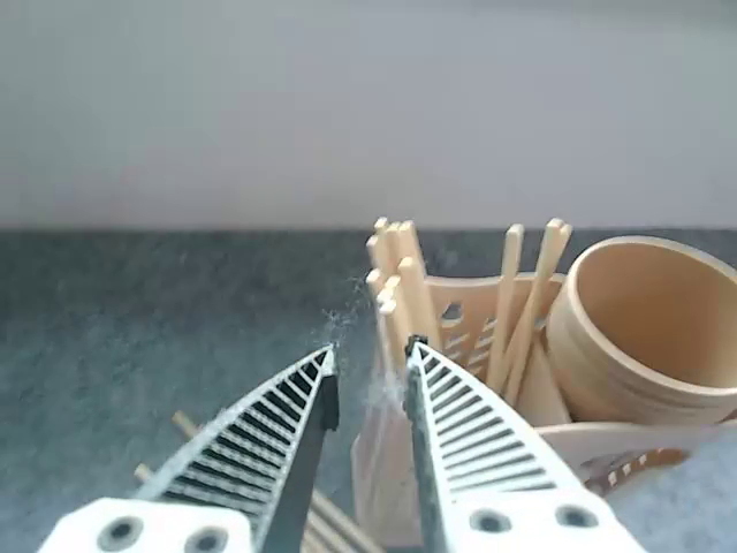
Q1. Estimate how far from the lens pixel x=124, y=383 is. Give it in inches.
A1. ~13.5 inches

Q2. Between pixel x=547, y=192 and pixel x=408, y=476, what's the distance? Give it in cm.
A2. ~33.3 centimetres

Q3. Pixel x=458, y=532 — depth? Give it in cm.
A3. ~7.2 centimetres

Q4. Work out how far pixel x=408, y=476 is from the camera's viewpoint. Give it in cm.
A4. ~23.1 centimetres

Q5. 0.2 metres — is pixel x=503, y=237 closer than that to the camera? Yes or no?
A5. No

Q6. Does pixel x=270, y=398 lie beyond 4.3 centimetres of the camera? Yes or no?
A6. Yes

